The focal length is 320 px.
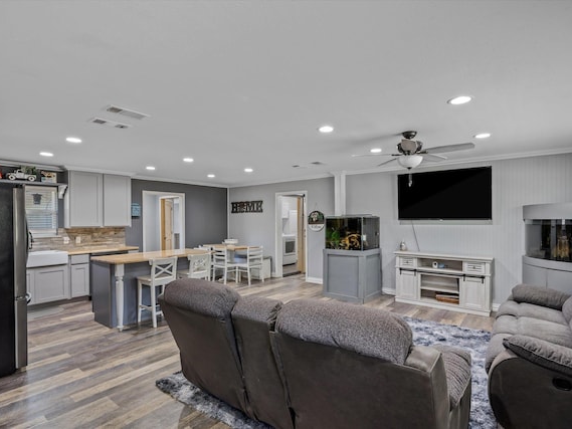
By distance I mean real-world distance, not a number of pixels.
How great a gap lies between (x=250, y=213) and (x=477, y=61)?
669cm

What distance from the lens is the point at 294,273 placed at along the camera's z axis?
8.17m

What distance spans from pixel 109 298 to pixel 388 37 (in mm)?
4400

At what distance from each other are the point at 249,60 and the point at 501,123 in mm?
2610

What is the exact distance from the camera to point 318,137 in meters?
3.67

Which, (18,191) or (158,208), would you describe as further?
(158,208)

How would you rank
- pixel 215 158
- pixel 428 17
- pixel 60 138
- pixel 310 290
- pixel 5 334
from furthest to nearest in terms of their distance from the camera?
pixel 310 290
pixel 215 158
pixel 60 138
pixel 5 334
pixel 428 17

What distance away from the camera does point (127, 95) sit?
2.47 m

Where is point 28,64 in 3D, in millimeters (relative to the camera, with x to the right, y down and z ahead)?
(-1533, -894, 1985)

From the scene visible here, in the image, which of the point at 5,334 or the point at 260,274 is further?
the point at 260,274

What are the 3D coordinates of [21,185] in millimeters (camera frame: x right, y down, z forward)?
(-2519, -278, 3177)

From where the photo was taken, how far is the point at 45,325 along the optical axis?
445cm

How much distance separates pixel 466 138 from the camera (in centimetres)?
367

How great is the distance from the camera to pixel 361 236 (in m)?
5.56

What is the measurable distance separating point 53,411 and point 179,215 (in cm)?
621

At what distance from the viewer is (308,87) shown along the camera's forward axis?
2.30 m

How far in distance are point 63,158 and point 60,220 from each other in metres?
1.50

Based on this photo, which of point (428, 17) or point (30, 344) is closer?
point (428, 17)

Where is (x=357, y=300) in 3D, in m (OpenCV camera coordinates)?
(1.22, 1.47, 5.39)

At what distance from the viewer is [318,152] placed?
14.8 feet

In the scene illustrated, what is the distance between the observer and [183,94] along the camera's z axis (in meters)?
2.45

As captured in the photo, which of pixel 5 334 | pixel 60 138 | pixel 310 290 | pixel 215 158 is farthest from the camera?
pixel 310 290

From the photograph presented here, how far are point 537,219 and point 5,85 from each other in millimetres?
5686
